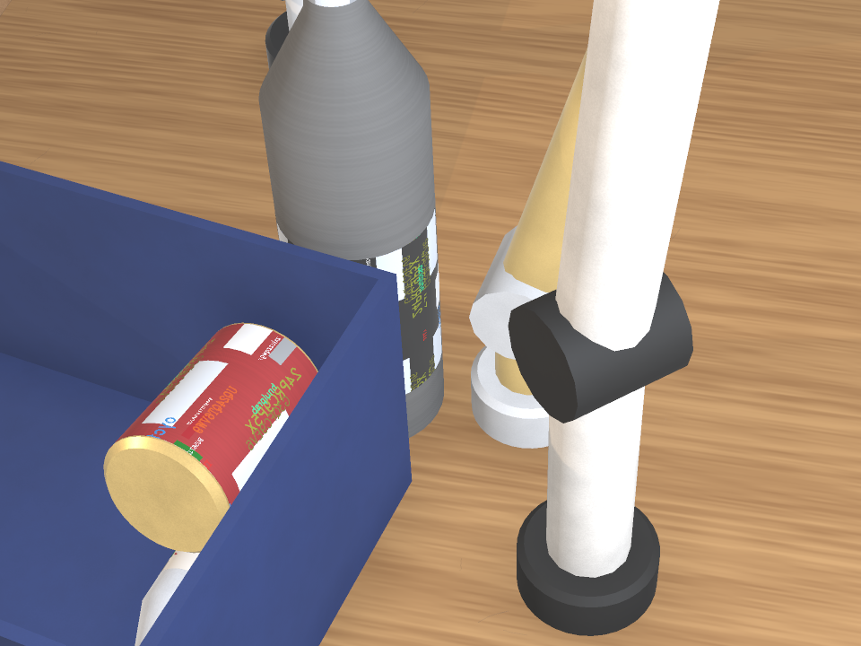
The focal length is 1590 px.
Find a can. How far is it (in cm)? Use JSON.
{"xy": [206, 434], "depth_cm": 78.5}
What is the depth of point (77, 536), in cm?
91.4
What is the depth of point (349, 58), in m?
0.78
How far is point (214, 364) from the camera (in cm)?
82.4
